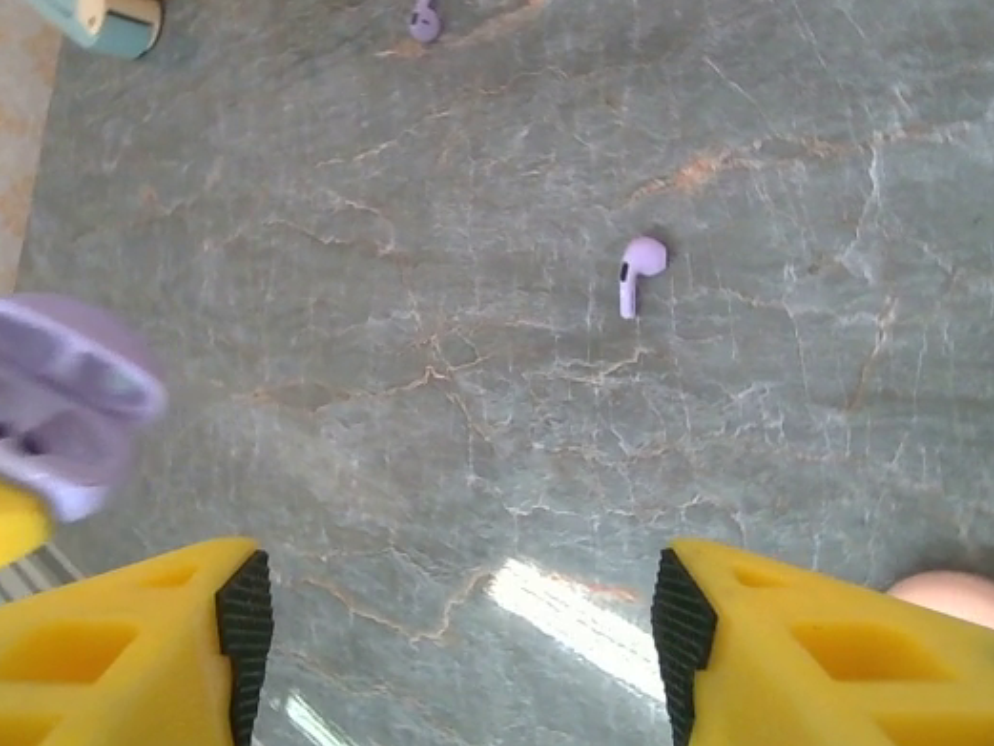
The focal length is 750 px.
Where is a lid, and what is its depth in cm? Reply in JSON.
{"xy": [56, 336], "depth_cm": 17.1}
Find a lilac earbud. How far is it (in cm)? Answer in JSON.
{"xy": [424, 21], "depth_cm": 36.2}
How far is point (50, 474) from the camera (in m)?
0.163
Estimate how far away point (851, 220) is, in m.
0.254
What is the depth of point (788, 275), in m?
0.265
